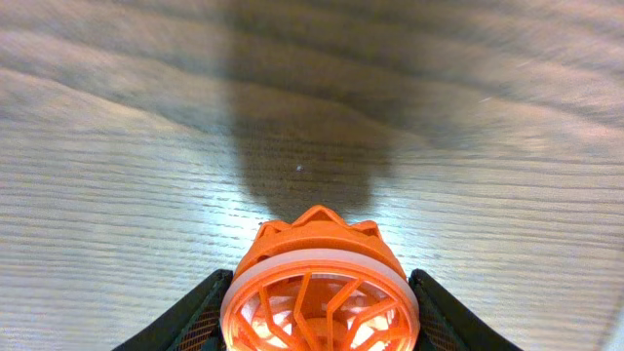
The surface at column 257, row 178 — depth (millimetres)?
120
the depth at the surface at column 63, row 188 (millimetres)?
121
Measure the straight-line distance from the surface at column 482, row 63 to the surface at column 63, row 188. (in millimetres)
161
i need the depth for the surface at column 437, row 224
(in millimetres)
128
What's the distance from my viewpoint to the surface at column 348, row 212 (millimetres)?
125
What distance separates the surface at column 126, row 90 from the camera (millimetres)?
109
